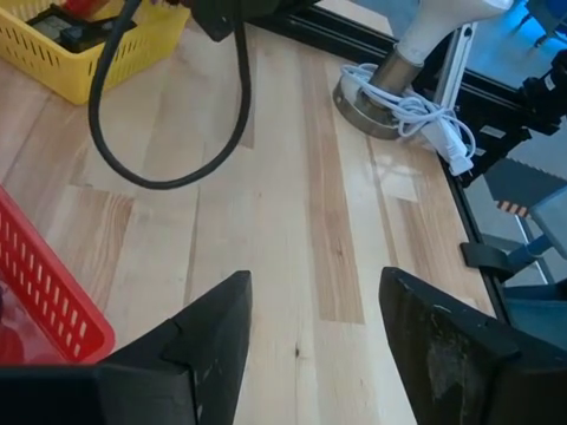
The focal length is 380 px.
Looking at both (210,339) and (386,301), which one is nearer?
(210,339)

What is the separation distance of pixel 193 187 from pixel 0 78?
16.5 cm

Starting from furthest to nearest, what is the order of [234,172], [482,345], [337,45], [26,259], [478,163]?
[478,163] → [337,45] → [234,172] → [26,259] → [482,345]

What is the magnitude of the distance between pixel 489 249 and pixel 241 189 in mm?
255

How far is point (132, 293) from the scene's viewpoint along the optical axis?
0.233m

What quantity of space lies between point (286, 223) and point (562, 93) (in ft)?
1.743

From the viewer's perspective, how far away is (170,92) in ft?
1.138

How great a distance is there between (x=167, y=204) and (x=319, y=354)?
15.0cm

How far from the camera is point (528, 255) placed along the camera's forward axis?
0.828m

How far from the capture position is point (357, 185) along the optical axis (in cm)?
36.9

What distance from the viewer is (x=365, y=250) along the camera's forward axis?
12.80 inches

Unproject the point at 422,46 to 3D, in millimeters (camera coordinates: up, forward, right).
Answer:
(166, 382, 139)

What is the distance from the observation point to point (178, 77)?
1.190ft

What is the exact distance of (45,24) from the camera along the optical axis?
0.318 m

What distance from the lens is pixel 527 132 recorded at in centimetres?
61.2

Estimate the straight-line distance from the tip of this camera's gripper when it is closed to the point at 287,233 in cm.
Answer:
19.6

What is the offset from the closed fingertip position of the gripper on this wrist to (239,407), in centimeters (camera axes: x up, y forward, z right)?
(-9.3, 10.9, -3.6)

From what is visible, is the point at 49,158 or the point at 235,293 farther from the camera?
the point at 49,158

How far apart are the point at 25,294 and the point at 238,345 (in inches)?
6.82

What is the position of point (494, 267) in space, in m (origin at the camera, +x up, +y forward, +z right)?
(-0.053, 0.366, 0.204)

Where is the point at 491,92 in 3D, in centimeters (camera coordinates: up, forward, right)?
(18.7, 59.2, 32.6)

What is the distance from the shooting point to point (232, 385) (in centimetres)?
8.1

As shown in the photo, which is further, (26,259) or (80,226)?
(80,226)

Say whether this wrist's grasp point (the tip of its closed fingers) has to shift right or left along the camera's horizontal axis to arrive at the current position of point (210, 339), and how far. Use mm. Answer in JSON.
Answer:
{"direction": "left", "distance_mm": 23}

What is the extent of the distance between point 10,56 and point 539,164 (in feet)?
9.595

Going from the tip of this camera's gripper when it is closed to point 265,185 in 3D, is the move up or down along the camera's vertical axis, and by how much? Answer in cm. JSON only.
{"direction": "up", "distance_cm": 4.3}

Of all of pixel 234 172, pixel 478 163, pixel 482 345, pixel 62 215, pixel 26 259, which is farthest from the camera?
pixel 478 163
